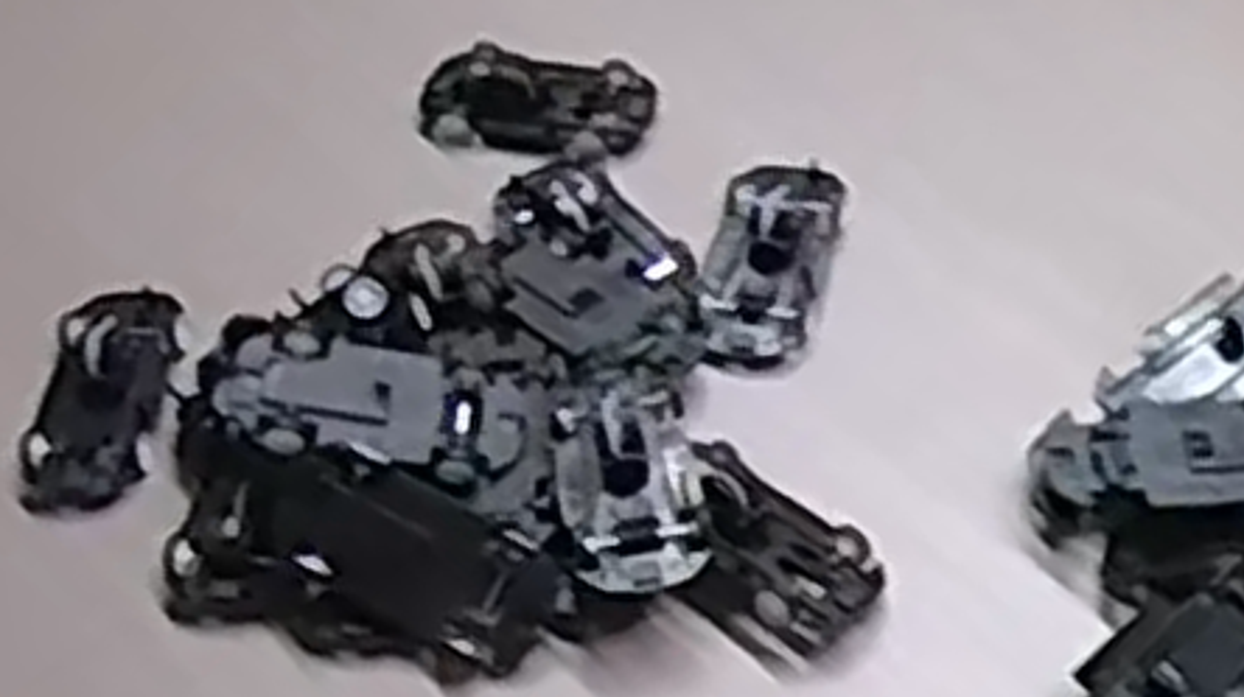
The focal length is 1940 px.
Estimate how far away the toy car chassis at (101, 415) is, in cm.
48.3
